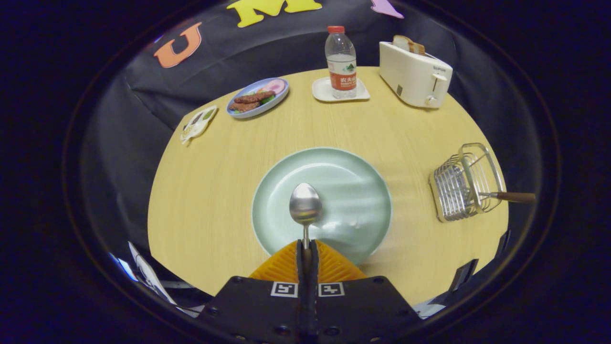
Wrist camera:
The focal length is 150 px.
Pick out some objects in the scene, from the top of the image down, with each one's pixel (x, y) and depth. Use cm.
blue oval plate: [253, 87], 41.8 cm
white square plate: [321, 88], 35.7 cm
light green plate: [355, 219], 20.2 cm

